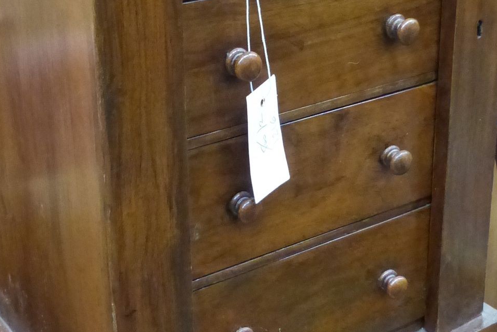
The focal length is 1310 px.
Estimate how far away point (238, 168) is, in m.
0.819
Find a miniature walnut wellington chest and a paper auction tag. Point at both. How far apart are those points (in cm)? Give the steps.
Miniature walnut wellington chest: pixel (164, 61), depth ≈ 75.4 cm
Paper auction tag: pixel (265, 141), depth ≈ 80.8 cm
Gap in the image plane ≈ 7.6 cm
Depth gap = 80.8 - 75.4 = 5.4 cm
Total distance = √(gap in the image plane² + depth gap²) = √(7.6² + 5.4²) = 9.3 cm
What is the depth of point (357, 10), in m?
0.838
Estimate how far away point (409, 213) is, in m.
0.918
